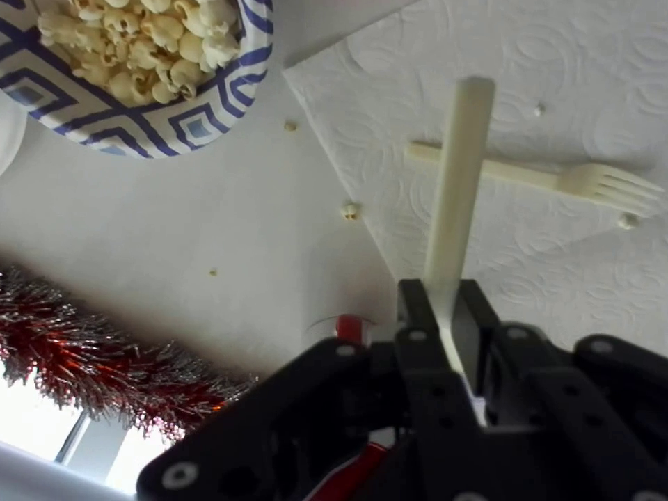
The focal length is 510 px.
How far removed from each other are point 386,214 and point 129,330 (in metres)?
0.233

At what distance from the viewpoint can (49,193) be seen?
13.55 inches

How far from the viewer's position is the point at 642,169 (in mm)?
304

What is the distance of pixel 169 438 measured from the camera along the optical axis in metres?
0.431

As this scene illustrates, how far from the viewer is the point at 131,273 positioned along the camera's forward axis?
37.9 cm

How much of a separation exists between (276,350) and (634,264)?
27.3 centimetres

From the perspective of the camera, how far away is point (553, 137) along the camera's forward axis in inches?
11.61

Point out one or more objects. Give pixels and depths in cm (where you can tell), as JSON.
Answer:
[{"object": "utensil", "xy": [462, 161]}, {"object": "towels", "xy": [595, 56], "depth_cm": 26.6}]

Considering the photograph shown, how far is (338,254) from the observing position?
13.93 inches

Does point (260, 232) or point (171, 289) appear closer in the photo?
point (260, 232)

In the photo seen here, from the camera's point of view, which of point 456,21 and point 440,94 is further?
point 440,94

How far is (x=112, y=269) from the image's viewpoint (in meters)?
0.378

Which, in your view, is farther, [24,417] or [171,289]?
[24,417]

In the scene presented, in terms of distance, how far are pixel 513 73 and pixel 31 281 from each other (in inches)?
14.26

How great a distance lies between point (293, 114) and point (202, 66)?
5.6 centimetres

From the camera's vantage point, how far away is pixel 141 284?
1.259 ft

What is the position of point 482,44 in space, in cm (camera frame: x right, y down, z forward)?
(7.8, -10.9, 26.7)

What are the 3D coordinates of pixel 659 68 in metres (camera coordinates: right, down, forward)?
(0.173, -0.097, 0.267)
